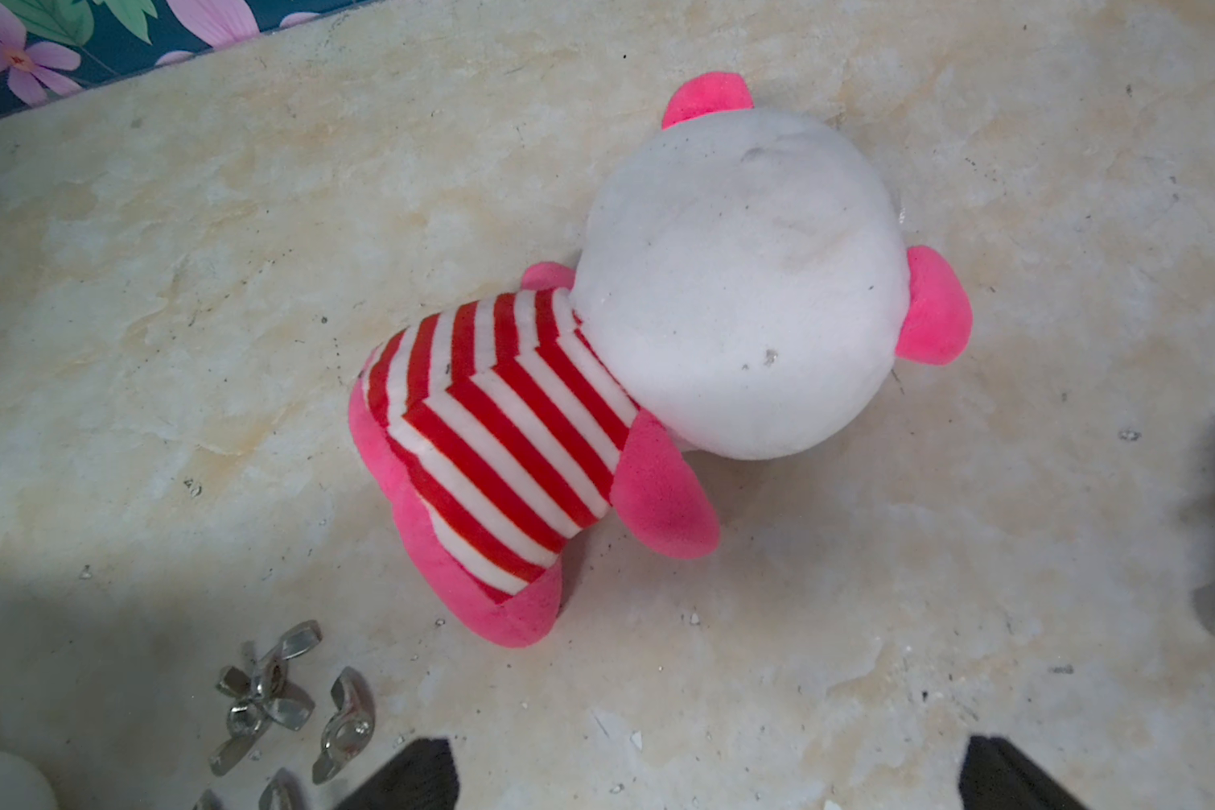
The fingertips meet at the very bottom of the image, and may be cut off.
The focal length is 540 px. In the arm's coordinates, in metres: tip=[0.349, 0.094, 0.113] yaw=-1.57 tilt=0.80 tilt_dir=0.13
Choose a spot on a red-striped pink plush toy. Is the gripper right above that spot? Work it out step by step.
Red-striped pink plush toy: at (731, 307)
Going straight down, the gripper lands at: (729, 714)
Gap right in the image ≈ 0.008 m
Gap up in the image ≈ 0.103 m
Image right, in the arm's axes = (cos(yaw), sin(yaw)) = (cos(-1.57), sin(-1.57)) = (0.001, -1.000)
Image up, in the arm's axes = (-sin(yaw), cos(yaw)) = (1.000, 0.001)
Move = gap right × image right + gap up × image up = 0.008 × (0.001, -1.000) + 0.103 × (1.000, 0.001) = (0.103, -0.008) m
New position = tip + move = (0.349, 0.094) + (0.103, -0.008) = (0.452, 0.086) m
Length of the move = √(0.103² + (-0.008)²) = 0.103 m
Lined up (within 0.02 m)? 0.103 ≥ 0.02, so no
